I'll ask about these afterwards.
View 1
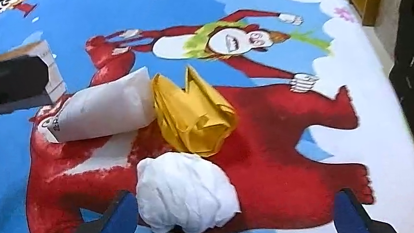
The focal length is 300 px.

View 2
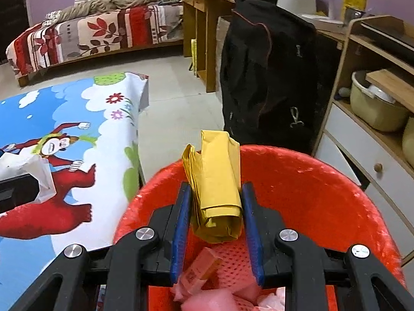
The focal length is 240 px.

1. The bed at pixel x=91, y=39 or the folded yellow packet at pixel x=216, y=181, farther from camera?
The bed
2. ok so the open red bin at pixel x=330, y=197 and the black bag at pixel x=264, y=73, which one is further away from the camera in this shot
The black bag
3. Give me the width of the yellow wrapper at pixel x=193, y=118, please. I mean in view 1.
4.0 centimetres
